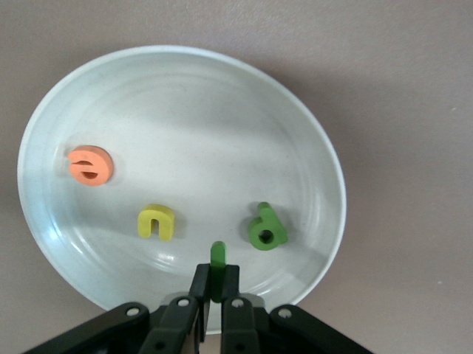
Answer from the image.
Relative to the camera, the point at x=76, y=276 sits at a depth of 202 mm.
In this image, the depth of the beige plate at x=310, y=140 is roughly 160 mm.
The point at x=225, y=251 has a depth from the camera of 156 mm.
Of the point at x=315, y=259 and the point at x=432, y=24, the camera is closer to the point at x=432, y=24.
